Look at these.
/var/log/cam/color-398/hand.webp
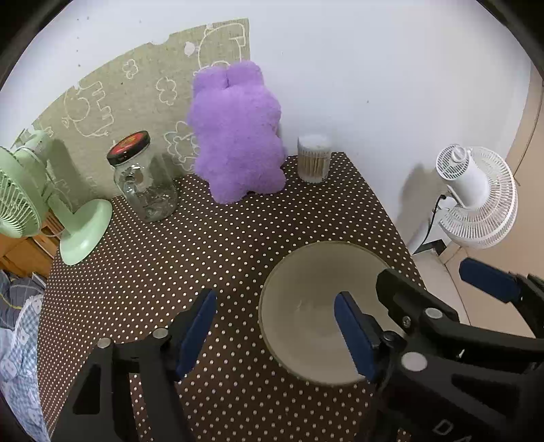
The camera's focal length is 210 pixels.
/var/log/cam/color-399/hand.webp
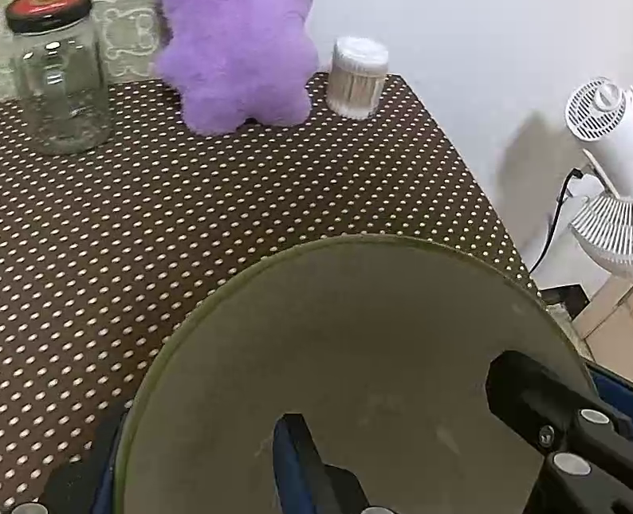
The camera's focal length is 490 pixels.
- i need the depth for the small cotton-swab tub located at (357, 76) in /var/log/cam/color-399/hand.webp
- ~17.4 inches.
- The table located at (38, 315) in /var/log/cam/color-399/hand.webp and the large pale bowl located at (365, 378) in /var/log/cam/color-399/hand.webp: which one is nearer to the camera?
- The large pale bowl.
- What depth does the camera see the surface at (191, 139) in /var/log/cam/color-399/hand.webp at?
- ~16.5 inches.
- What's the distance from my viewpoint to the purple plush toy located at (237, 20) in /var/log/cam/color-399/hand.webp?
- ~14.3 inches.
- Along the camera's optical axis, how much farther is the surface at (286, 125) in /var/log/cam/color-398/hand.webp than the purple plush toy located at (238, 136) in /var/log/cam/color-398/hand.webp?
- ~4.0 inches.
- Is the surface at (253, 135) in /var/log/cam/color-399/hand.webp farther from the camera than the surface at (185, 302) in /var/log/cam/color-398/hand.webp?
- Yes.
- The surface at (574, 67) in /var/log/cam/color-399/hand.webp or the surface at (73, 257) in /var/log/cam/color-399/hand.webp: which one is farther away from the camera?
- The surface at (574, 67) in /var/log/cam/color-399/hand.webp.
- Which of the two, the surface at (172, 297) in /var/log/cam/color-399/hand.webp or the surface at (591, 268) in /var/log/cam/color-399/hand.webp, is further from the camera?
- The surface at (591, 268) in /var/log/cam/color-399/hand.webp.
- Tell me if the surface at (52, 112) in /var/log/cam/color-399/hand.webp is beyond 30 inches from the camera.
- No.
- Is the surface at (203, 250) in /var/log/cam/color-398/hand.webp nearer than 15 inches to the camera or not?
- Yes.
